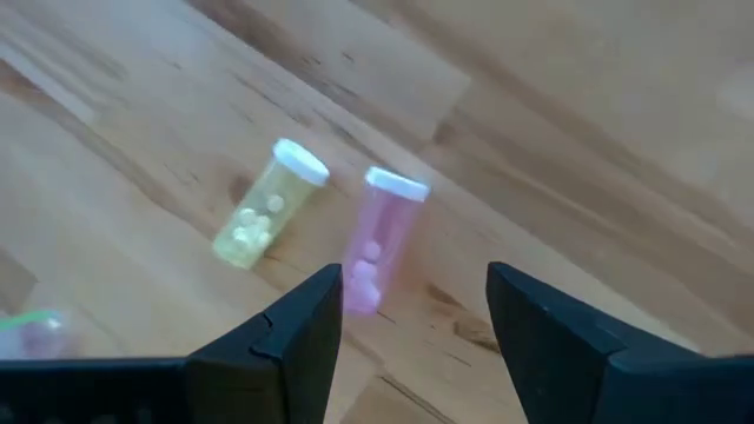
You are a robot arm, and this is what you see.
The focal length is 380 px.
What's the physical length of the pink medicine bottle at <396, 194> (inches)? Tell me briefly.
2.8 in, roughly.

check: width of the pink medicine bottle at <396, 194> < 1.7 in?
Yes.

